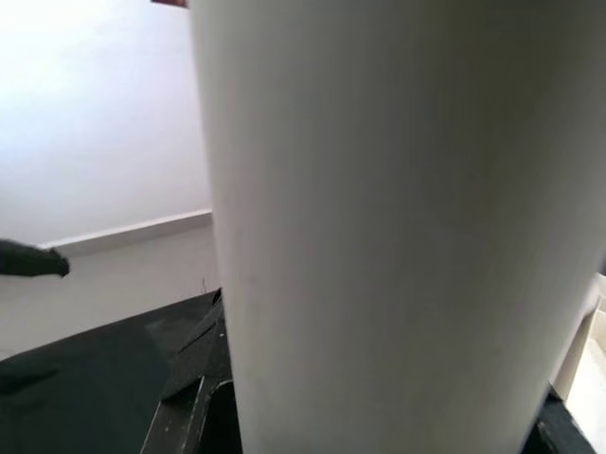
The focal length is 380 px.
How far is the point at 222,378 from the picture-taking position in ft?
0.22

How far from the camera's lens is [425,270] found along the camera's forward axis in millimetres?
49

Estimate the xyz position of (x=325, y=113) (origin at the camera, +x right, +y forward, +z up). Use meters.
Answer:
(0.003, 0.045, 0.013)

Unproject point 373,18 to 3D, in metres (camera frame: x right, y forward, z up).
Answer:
(0.008, 0.041, 0.022)

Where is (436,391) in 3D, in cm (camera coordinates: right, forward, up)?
(1.9, 5.5, -2.4)

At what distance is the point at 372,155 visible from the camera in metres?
0.04

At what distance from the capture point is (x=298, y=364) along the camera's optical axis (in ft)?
0.19

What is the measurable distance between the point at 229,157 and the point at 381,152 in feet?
0.07

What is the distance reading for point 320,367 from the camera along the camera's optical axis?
2.20 inches

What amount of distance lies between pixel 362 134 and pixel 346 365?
3.2 cm

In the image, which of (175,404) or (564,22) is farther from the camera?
(175,404)

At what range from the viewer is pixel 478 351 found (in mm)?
53

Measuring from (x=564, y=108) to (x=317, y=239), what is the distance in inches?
1.26

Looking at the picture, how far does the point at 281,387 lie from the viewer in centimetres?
6.0

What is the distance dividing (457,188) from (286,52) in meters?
0.03

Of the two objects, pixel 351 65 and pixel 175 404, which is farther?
pixel 175 404

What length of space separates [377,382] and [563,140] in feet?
0.13

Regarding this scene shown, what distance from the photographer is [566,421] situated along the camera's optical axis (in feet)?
0.21

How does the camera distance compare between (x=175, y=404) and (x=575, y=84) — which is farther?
(x=175, y=404)

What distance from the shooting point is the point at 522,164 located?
0.04m

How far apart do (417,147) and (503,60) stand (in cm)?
1.3
